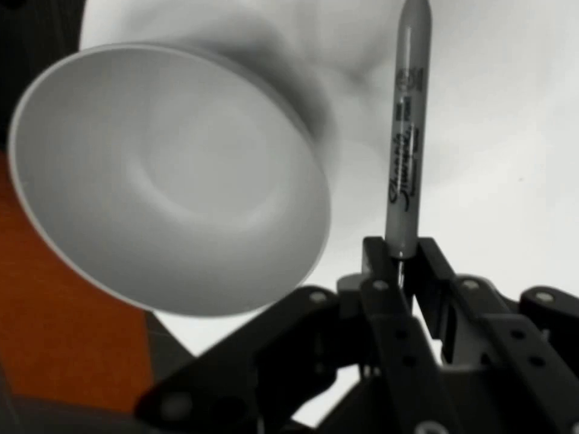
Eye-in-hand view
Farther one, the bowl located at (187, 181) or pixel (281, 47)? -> the bowl located at (187, 181)
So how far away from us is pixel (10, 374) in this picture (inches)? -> approximately 71.6 in
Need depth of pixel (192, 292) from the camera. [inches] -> approximately 11.7 in
